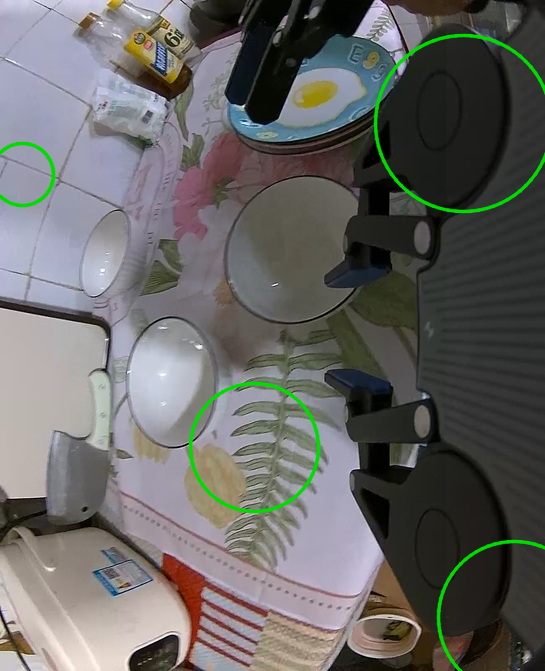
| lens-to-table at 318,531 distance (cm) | 24 |
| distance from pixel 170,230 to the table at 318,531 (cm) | 39 |
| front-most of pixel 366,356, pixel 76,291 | pixel 366,356 |
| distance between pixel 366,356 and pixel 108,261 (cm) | 36 |
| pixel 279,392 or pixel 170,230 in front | pixel 279,392 |
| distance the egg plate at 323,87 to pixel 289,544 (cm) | 49 |
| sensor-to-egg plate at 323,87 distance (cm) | 27 |
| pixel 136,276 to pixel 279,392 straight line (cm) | 23 |
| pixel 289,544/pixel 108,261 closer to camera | pixel 289,544 |
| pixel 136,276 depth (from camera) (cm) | 37 |
